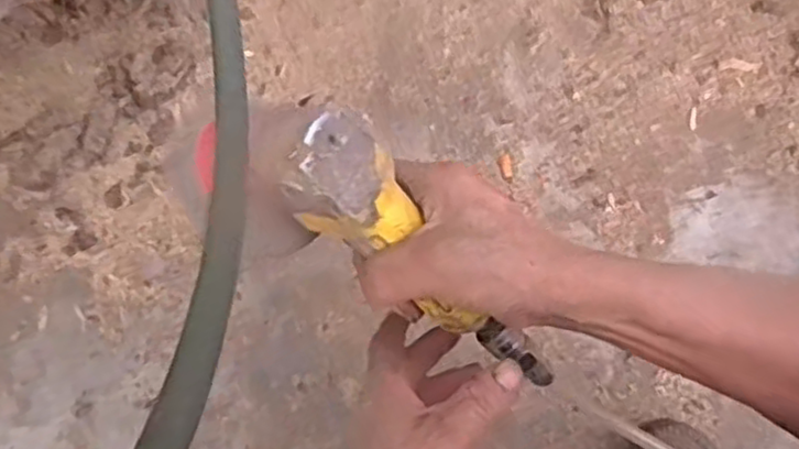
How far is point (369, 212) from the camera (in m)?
0.399
